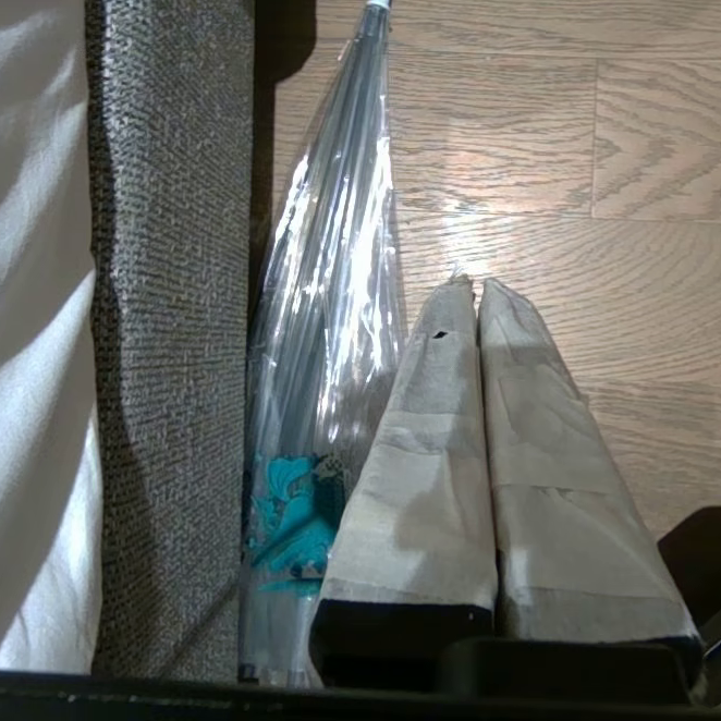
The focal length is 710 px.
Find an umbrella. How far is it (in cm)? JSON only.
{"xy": [326, 327], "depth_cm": 53.3}
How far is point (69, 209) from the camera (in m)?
0.247
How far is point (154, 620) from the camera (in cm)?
32.3
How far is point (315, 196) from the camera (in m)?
0.558
